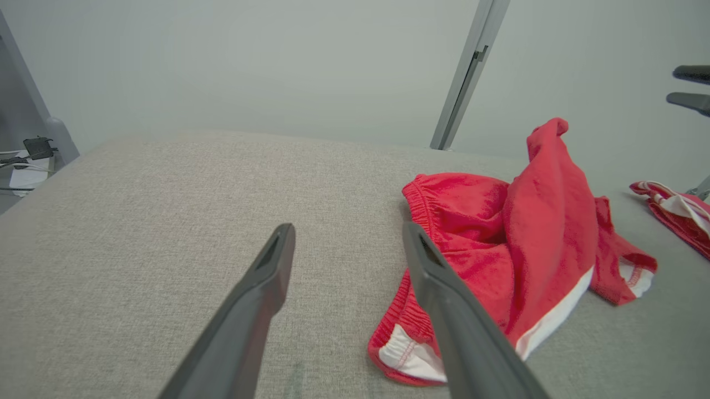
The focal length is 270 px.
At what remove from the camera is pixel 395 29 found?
0.580 m

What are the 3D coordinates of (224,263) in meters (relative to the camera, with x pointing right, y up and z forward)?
(-0.104, -0.042, 0.218)

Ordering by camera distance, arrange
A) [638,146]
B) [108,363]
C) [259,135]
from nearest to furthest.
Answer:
[108,363] → [259,135] → [638,146]

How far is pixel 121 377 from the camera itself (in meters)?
0.150

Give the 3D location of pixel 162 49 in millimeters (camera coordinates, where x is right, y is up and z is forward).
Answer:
(-404, 344, 553)

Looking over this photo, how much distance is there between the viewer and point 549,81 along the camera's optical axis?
2.225 feet

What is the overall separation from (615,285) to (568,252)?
5.5 centimetres

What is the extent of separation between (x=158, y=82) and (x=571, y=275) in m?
0.801

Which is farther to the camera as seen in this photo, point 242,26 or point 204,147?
point 242,26

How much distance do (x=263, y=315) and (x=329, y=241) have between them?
0.178 m

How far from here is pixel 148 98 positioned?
2.008 ft

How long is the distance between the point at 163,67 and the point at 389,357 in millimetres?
726

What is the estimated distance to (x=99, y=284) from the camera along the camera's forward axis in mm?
190

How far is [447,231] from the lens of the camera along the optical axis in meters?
0.238

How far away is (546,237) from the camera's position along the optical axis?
0.648ft

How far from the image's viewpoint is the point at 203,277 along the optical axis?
205 millimetres

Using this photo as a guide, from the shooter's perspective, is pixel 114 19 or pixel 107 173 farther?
pixel 114 19

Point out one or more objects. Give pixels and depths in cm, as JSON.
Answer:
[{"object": "shorts", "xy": [516, 238], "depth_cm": 20.0}, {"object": "gathered elastic waistband", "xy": [421, 205], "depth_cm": 25.2}]
